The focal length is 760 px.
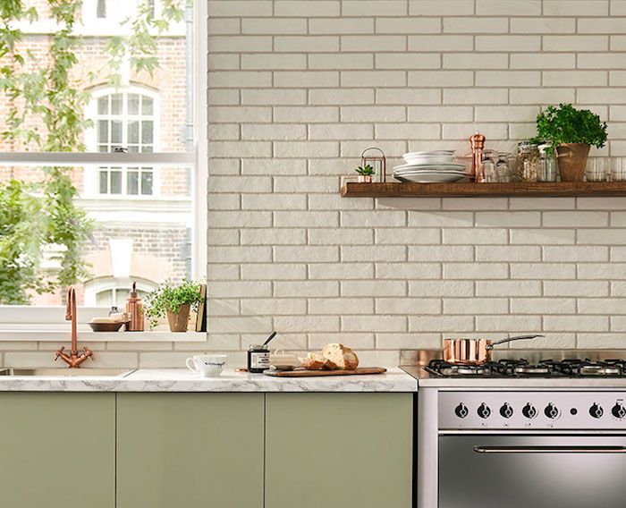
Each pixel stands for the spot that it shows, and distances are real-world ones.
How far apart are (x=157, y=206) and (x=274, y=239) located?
0.59m

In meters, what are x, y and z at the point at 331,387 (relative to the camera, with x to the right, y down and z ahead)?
(0.06, 0.46, 2.63)

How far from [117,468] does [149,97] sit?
5.45ft

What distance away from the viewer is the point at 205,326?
127 inches

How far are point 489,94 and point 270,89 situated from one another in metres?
0.92

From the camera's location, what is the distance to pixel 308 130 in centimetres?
321

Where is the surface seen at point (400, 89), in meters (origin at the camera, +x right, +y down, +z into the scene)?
(0.37, -0.69, 3.22)

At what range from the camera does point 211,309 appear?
321 centimetres

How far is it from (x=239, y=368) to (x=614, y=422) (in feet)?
4.73

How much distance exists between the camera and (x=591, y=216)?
10.5 feet

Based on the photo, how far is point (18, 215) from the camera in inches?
134

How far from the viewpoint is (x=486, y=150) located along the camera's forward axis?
3.17m

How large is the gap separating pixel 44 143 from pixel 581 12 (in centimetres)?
240

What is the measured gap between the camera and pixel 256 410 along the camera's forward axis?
104 inches

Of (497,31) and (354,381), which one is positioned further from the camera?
(497,31)

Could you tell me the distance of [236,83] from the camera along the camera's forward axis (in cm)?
322

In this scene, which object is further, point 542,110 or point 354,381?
point 542,110

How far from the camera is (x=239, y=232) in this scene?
321 centimetres

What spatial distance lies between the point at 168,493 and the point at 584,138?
2.07 meters

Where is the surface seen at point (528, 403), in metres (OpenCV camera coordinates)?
(0.74, 0.51, 2.62)
